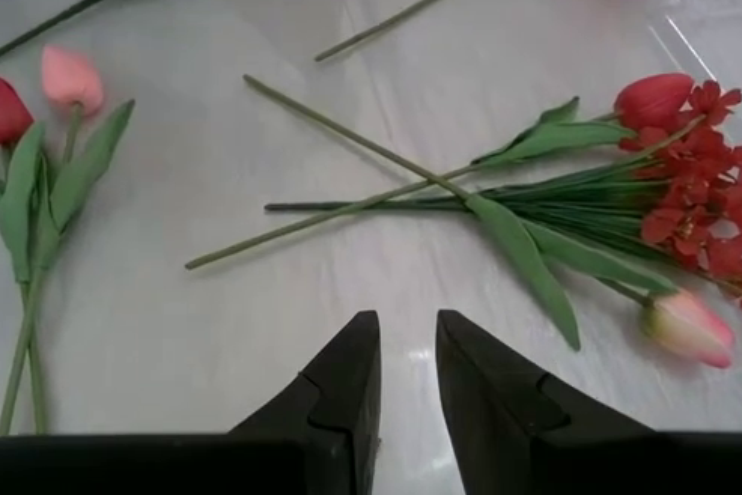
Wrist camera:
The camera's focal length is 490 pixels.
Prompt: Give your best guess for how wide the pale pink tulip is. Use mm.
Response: The width of the pale pink tulip is 28 mm.

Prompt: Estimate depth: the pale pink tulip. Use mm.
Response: The z-distance from the camera to the pale pink tulip is 240 mm.

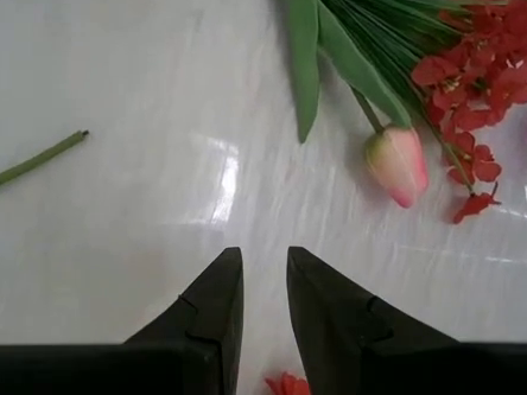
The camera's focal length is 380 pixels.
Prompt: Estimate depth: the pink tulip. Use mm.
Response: The z-distance from the camera to the pink tulip is 206 mm.

